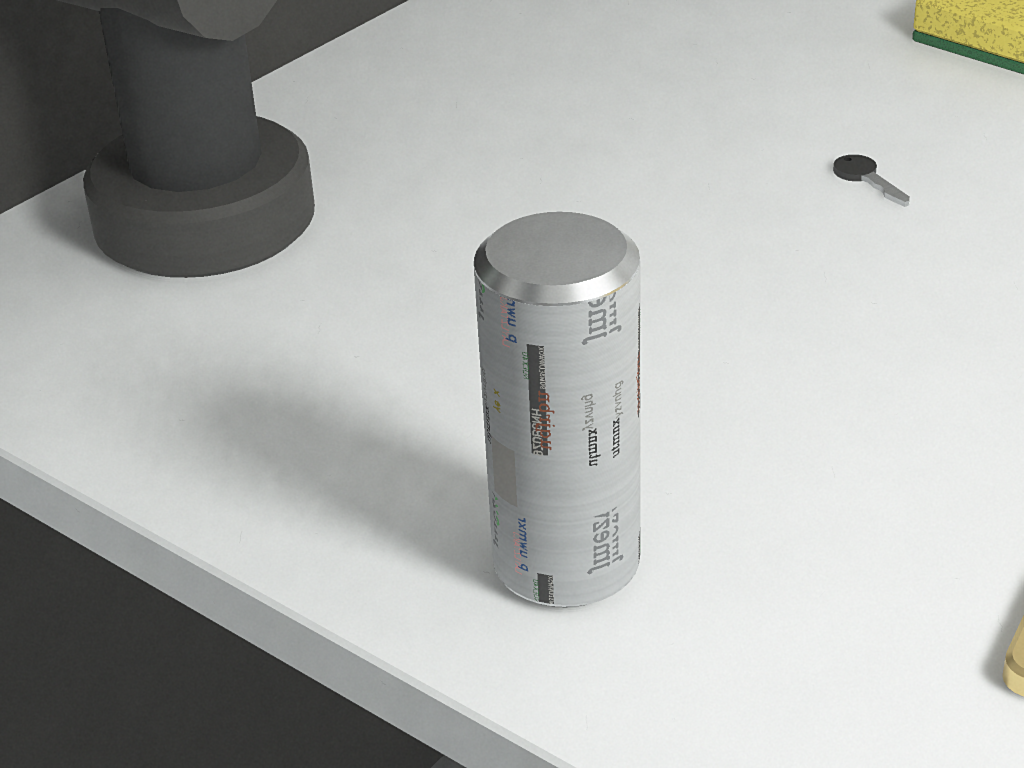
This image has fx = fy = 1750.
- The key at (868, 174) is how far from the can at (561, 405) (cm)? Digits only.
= 34.8
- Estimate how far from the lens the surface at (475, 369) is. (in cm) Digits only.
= 73.4
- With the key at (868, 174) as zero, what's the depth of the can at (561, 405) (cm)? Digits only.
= -29.1
